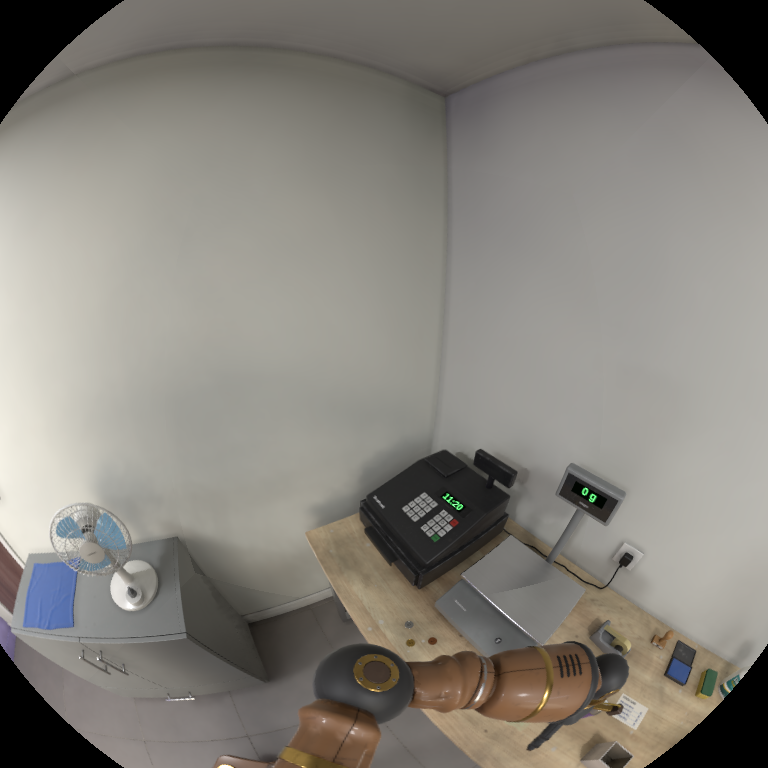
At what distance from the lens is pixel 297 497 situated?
97.1 cm

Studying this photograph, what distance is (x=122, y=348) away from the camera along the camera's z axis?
0.508m

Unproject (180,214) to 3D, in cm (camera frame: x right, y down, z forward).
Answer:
(-52.1, -43.4, 48.7)

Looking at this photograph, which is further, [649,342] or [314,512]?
[314,512]

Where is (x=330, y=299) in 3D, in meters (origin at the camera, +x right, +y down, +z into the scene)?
(-0.161, -0.254, 0.804)

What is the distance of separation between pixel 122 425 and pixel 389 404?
93.3 cm

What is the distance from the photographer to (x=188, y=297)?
22.86 inches

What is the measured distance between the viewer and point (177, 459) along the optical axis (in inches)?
26.78

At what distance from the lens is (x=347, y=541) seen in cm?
84.5

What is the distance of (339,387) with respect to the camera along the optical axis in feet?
3.023

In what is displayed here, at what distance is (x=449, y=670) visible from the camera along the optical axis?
0.168 meters

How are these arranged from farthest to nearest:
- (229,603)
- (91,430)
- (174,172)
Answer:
(229,603) → (91,430) → (174,172)

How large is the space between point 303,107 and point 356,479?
135.8cm

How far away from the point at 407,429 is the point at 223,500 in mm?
779

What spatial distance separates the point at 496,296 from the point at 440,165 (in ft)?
1.857

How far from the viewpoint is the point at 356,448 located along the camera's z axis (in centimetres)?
104.6

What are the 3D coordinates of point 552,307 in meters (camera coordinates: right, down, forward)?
(0.478, -0.217, 0.673)

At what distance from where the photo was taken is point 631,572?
0.475m

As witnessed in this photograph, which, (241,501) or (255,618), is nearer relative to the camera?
(241,501)

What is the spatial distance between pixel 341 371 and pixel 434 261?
52.9 cm

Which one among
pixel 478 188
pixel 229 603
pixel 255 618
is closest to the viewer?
pixel 478 188

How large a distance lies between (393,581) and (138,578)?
33.17 inches

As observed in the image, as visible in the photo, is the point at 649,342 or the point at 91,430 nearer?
the point at 649,342
